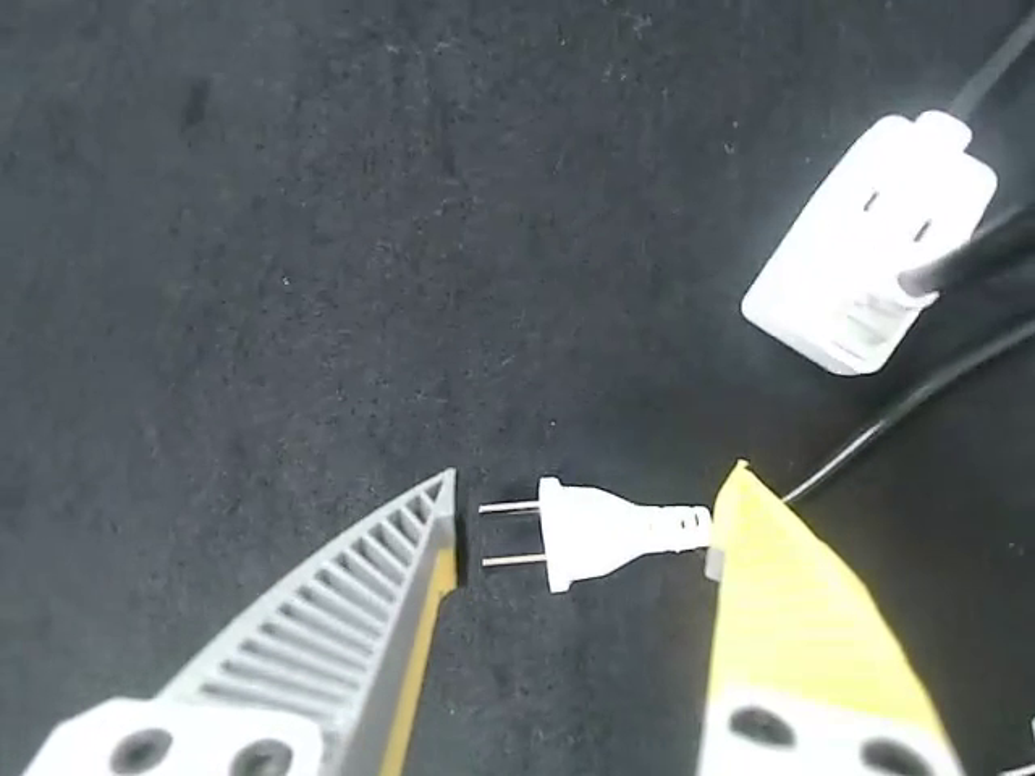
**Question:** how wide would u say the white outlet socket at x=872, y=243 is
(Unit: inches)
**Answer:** 1.1 in

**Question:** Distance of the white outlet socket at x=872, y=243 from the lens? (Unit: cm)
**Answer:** About 15.2 cm.

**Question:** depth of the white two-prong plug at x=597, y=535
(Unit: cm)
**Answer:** I'd say 16.2 cm.

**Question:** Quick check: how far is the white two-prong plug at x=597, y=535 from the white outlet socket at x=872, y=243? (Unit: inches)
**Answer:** The distance is about 3.3 in.

